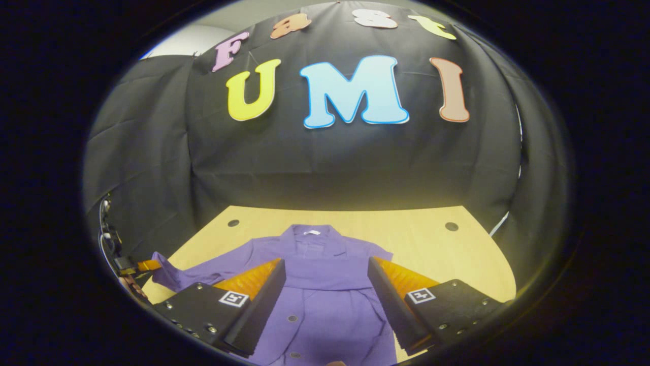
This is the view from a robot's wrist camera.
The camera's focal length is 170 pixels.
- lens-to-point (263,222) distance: 60.0 centimetres.
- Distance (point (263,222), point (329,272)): 36.8 centimetres.
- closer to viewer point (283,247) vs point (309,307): Point (309,307).
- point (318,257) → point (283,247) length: 11.5 centimetres.
